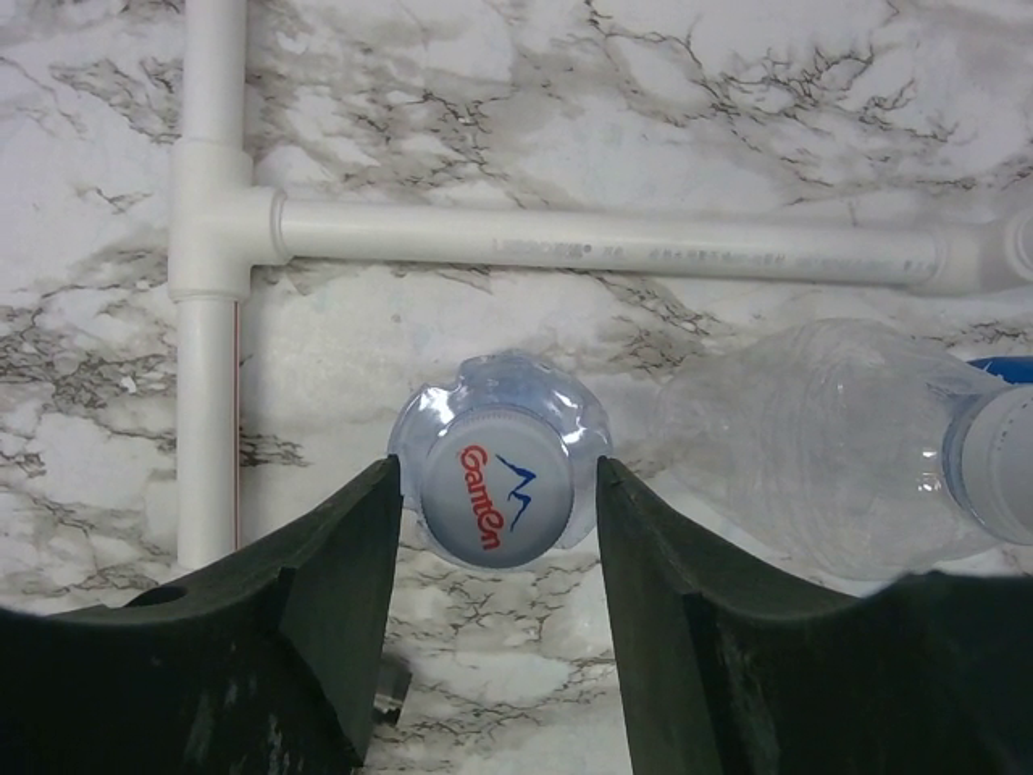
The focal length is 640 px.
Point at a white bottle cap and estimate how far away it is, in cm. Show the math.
Position in the image: (496, 491)
Endpoints: (497, 409), (497, 567)
Span in pixels = 567 - 409 = 158 px
Real span ≈ 3.2 cm
Depth = focal length × real span / span in pixels = 640 × 3.2 / 158 = 13.0 cm
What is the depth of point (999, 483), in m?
0.117
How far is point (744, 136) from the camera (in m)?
0.316
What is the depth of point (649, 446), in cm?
31.2
